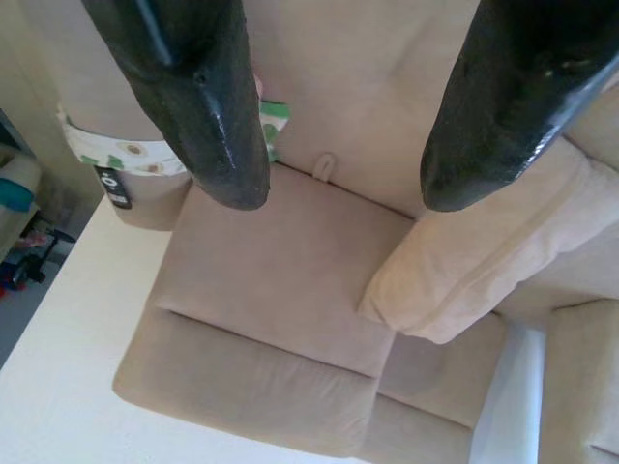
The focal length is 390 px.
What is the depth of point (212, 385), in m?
0.865
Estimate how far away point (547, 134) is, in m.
0.064
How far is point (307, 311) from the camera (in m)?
0.920
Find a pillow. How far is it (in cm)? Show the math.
Position in the image: (485, 251)
Edge pixels: (376, 321), (598, 162)
Span in the image = √((598 - 376)² + (321 - 162)²) = 273 px
Real span ≈ 53.3 cm
Distance from the camera = focal length · real span / span in the image = 390 · 53.3 / 273 = 76.1 cm
